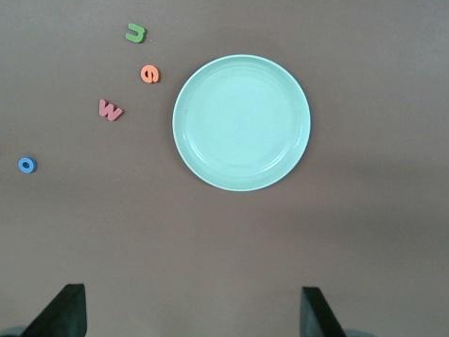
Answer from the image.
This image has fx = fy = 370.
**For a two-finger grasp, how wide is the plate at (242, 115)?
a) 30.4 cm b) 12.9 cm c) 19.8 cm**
c

